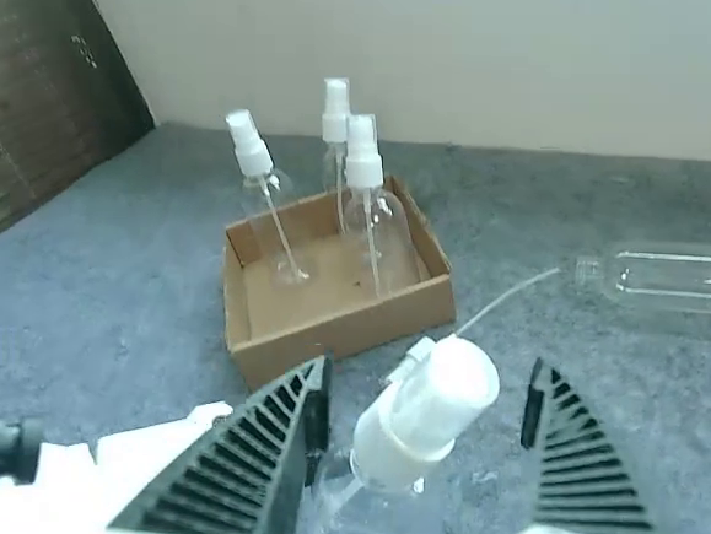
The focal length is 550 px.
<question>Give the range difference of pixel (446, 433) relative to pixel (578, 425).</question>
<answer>0.025 meters farther.</answer>
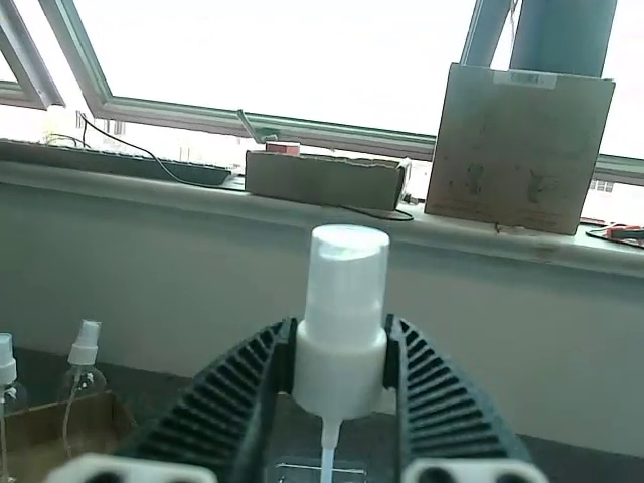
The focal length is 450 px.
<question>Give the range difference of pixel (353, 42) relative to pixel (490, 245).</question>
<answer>0.341 meters farther.</answer>
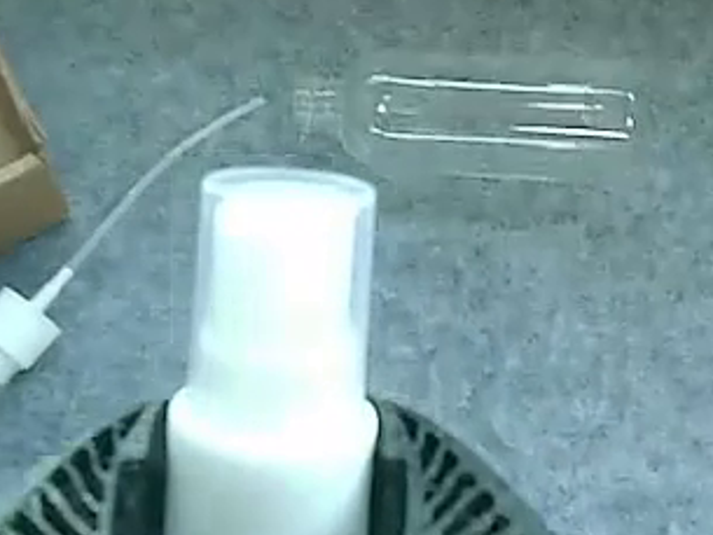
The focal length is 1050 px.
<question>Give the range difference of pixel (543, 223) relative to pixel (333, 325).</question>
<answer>0.244 meters farther.</answer>
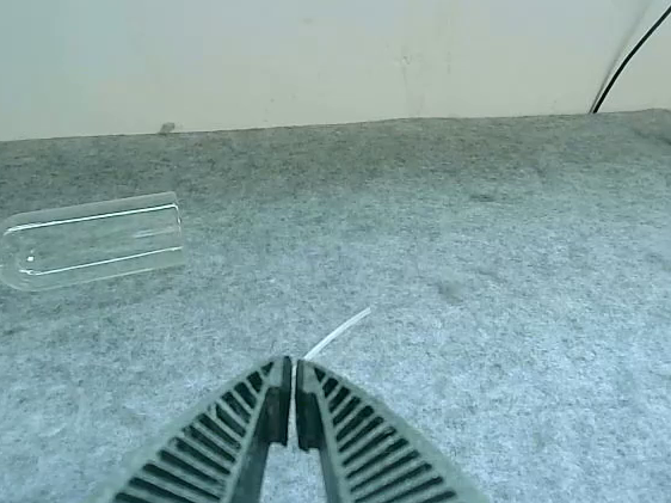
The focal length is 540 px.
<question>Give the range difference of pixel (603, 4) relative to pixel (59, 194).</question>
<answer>0.108 meters farther.</answer>
